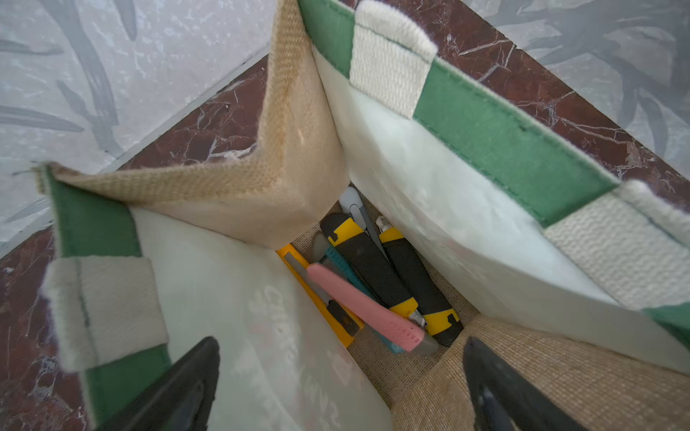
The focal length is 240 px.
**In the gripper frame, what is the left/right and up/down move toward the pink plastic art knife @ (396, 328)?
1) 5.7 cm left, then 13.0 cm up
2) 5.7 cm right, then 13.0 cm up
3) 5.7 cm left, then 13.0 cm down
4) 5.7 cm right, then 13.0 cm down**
4) 5.7 cm right, then 13.0 cm down

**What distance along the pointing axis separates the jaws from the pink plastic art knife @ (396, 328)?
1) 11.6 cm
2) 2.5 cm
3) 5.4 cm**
1) 11.6 cm

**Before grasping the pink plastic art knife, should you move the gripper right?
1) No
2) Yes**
2) Yes

